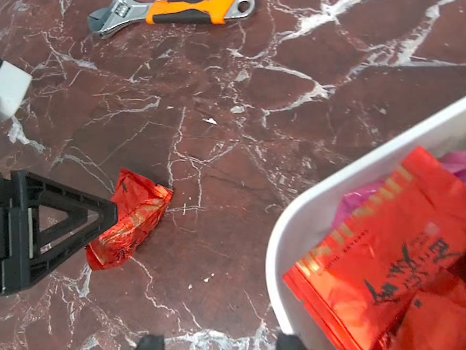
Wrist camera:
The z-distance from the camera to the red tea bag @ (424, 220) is 19.4 cm.
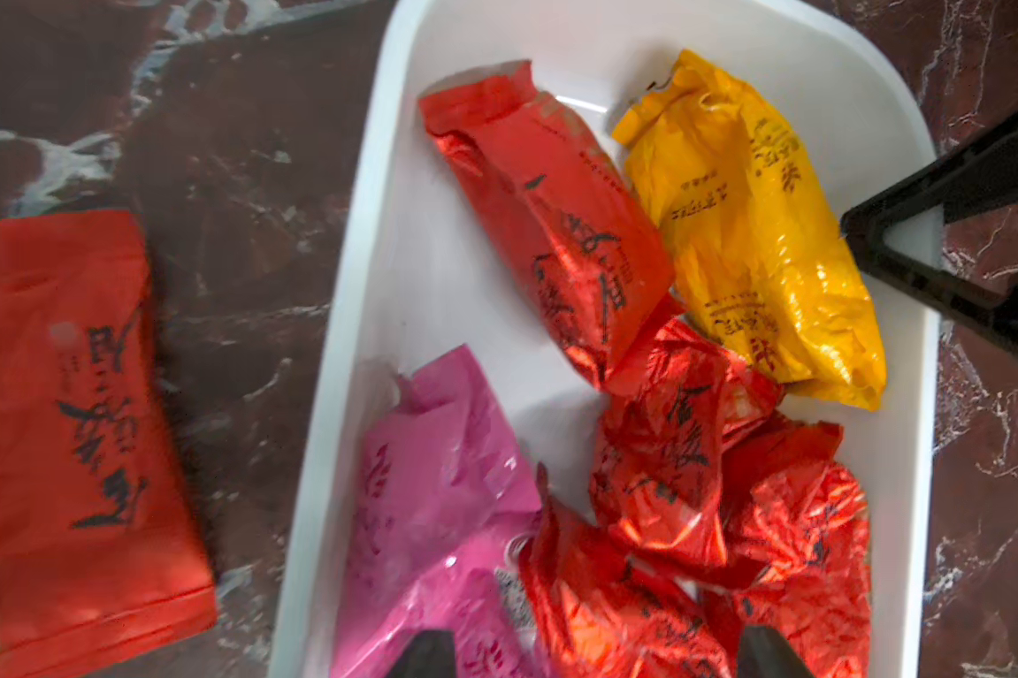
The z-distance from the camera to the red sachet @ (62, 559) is 14.4 cm.
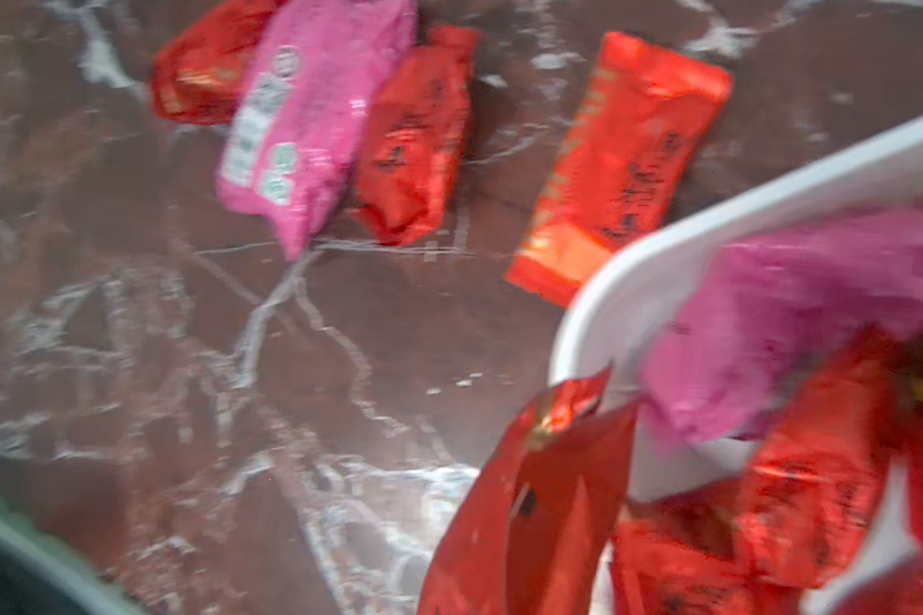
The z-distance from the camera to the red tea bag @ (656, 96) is 26.2 cm.
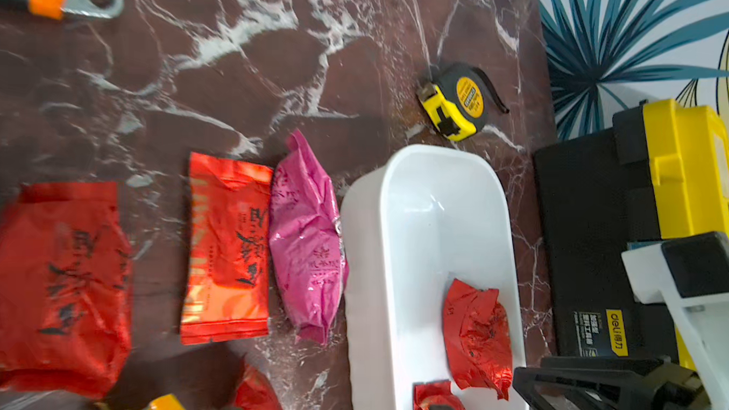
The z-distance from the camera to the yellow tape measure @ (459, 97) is 36.4 cm.
